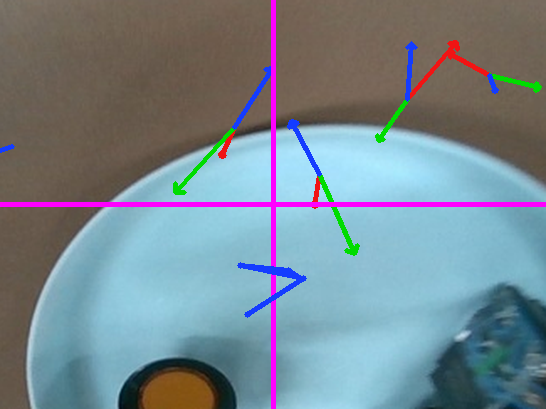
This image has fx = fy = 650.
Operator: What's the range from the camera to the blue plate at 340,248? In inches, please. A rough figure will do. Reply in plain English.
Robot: The camera sees the blue plate at 340,248 at a depth of 8 inches.
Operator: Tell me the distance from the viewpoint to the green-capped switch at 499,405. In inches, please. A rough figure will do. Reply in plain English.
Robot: Looking through the camera, the green-capped switch at 499,405 is about 7 inches away.
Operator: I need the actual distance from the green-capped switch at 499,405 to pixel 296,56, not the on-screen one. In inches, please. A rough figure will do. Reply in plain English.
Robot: The distance from the green-capped switch at 499,405 to pixel 296,56 is 4 inches.
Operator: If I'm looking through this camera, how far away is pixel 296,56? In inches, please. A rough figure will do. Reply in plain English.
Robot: The estimated depth of pixel 296,56 from the camera is 7 inches.
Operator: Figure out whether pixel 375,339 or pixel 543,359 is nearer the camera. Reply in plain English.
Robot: Between pixel 543,359 and pixel 375,339, the one more in the foreground is pixel 543,359.
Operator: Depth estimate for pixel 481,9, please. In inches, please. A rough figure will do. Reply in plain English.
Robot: From the lens, pixel 481,9 is about 7 inches away.
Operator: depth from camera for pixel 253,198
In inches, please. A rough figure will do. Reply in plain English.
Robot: The camera sees pixel 253,198 at a depth of 7 inches.
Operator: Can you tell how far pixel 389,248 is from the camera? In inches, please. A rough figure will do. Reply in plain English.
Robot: Pixel 389,248 has a depth from the camera of 8 inches.
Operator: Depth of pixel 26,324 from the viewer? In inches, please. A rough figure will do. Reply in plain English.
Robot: The distance between the lens and pixel 26,324 is 8 inches.
